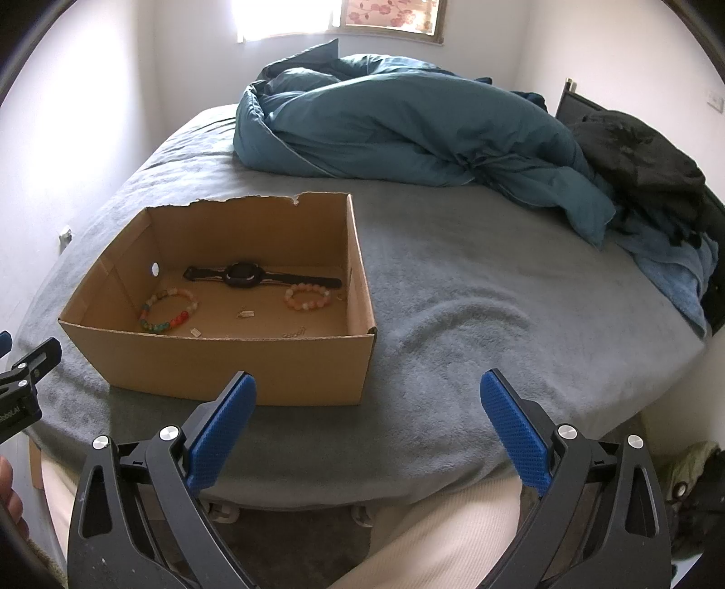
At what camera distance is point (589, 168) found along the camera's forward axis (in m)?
0.58

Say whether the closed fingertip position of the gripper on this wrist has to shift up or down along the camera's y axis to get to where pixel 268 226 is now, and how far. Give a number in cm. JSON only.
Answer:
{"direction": "up", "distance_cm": 13.2}

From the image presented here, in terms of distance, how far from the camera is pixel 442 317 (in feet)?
1.12

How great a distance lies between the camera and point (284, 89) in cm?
63.9

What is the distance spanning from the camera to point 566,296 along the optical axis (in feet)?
1.34

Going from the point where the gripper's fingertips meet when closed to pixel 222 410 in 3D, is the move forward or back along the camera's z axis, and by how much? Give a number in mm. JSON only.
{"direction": "back", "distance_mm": 48}

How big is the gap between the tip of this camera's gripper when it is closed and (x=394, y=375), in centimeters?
15.5

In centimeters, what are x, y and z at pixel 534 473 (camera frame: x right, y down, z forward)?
(5.0, 5.3, 6.1)

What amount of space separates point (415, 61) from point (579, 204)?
1.976 ft

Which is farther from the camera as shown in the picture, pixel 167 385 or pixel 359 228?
pixel 359 228

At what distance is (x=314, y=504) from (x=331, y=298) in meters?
0.24

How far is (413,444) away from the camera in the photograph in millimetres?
225

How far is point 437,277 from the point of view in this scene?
0.40m

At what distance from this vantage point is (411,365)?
11.32 inches

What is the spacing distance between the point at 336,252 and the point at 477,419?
0.905 feet

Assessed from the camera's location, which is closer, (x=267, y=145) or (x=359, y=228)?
(x=359, y=228)

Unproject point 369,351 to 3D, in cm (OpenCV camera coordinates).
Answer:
(0.0, 3.6, 18.8)

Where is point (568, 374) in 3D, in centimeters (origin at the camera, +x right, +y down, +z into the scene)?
(26.4, 10.0, 29.2)

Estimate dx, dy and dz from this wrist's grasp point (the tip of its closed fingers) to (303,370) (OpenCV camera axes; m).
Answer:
(-0.049, 0.015, 0.063)

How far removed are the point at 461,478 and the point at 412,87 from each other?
0.68m

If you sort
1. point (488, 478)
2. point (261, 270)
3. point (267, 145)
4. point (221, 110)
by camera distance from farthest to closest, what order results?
point (221, 110) > point (267, 145) > point (261, 270) > point (488, 478)

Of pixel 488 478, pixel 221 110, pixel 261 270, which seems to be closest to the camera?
pixel 488 478

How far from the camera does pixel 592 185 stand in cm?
56.0

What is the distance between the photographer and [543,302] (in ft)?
1.28

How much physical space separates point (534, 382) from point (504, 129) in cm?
59.4

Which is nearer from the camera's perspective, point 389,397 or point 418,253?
point 389,397

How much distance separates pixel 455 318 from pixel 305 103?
578mm
